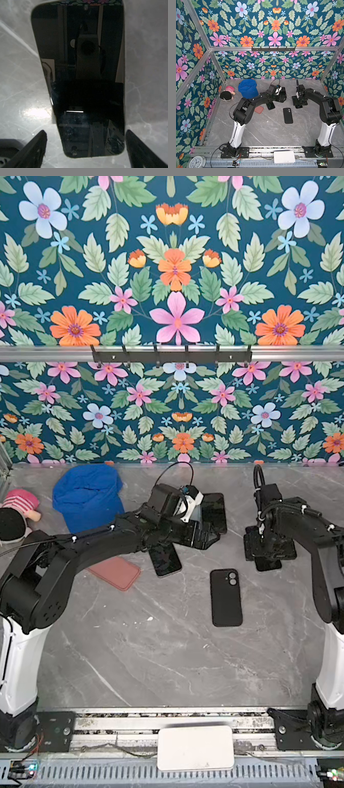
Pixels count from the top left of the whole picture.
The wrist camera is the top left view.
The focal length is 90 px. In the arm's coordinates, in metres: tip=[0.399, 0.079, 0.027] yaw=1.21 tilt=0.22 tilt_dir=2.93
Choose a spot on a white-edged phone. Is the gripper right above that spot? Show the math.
White-edged phone: at (82, 73)
Where the gripper would land: (83, 128)
Gap right in the image ~ 0.000 m
Gap up in the image ~ 0.058 m
Image right, in the arm's axes = (cos(yaw), sin(yaw)) = (cos(1.21), sin(1.21)) = (0.353, 0.936)
Image up, in the arm's axes = (-sin(yaw), cos(yaw)) = (-0.936, 0.353)
Move = gap right * image right + gap up * image up = 0.000 * (0.353, 0.936) + 0.058 * (-0.936, 0.353) = (-0.054, 0.020) m
New position = tip + move = (0.399, 0.079) + (-0.054, 0.020) = (0.345, 0.099) m
Length of the move = sqrt((-0.054)**2 + 0.020**2) = 0.058 m
Lined up (within 0.02 m)? 0.058 >= 0.02, so no
